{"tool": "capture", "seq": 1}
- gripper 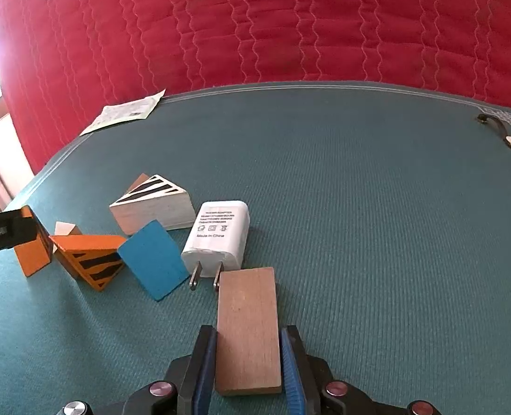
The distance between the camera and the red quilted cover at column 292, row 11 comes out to 37.9 centimetres.
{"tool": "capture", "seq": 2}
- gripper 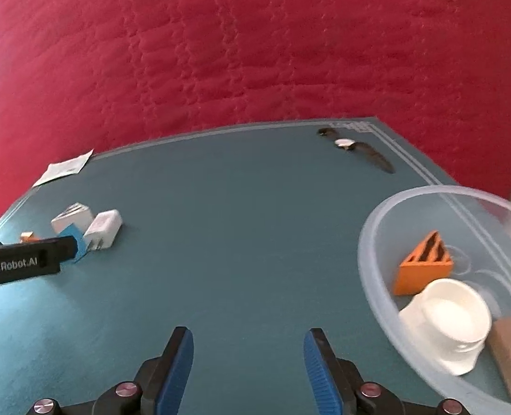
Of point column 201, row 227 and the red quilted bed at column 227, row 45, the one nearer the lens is point column 201, row 227.
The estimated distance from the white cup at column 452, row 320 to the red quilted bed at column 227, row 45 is 58.0 centimetres.
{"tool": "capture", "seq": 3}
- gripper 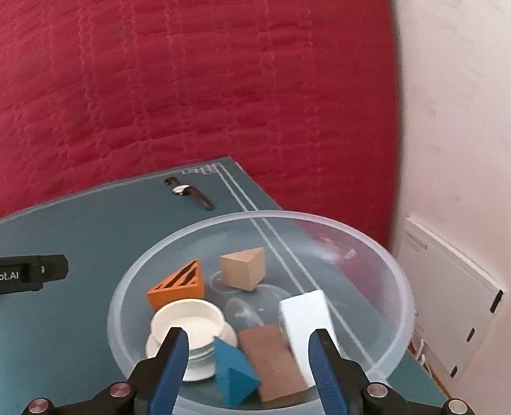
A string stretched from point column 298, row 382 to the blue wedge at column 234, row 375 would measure 3.9 centimetres.
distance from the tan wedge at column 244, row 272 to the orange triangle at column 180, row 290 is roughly 5.4 centimetres
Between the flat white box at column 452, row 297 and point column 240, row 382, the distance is 74.2 centimetres.
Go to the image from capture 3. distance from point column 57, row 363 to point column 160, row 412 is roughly 18.3 centimetres
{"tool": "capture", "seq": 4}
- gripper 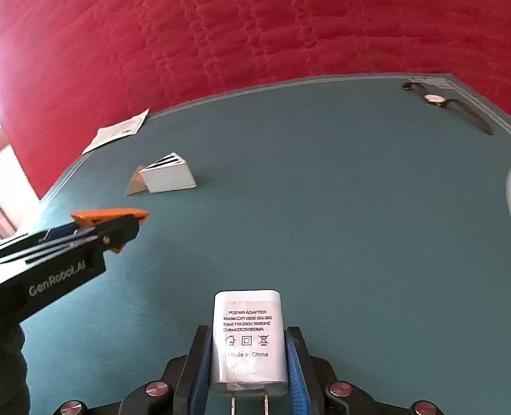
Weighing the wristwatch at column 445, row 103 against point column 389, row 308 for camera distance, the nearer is point column 389, row 308.
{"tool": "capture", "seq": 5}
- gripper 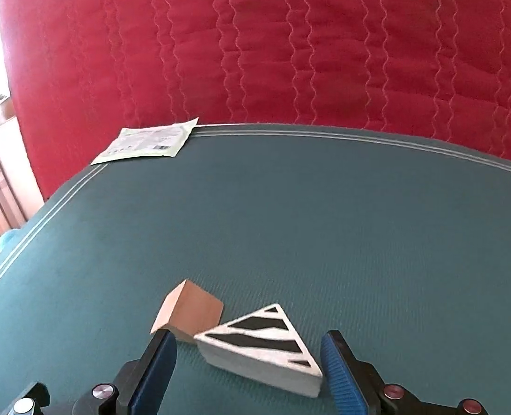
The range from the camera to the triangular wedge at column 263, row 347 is 10.7 centimetres.
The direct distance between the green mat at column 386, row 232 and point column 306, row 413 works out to 14.4 centimetres.
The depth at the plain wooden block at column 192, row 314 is 14.3 centimetres.
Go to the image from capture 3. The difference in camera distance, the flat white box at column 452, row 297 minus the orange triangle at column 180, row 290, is 41.8 centimetres.
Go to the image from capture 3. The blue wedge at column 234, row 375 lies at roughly 13.5 centimetres from the camera.
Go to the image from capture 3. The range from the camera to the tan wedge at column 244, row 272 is 23.2 centimetres.
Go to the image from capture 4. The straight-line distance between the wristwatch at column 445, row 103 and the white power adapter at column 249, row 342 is 40.1 centimetres.
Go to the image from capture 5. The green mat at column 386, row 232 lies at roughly 20.2 centimetres from the camera.
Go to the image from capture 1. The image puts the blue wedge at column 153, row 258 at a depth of 15.4 centimetres.
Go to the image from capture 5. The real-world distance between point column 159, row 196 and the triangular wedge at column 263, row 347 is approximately 20.4 centimetres.
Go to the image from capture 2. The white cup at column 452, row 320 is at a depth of 12.9 centimetres.
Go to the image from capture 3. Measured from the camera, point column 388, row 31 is 64.8 centimetres away.
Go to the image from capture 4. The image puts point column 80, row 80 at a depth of 56.4 centimetres.
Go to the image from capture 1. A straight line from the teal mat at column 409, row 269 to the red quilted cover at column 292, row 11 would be 42.0 centimetres long.
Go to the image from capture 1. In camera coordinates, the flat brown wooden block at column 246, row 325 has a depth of 11.6 centimetres.
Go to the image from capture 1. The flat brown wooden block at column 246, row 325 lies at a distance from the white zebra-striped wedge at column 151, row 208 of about 10.4 centimetres.
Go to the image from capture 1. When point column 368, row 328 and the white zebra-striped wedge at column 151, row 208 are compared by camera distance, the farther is the white zebra-striped wedge at column 151, row 208.
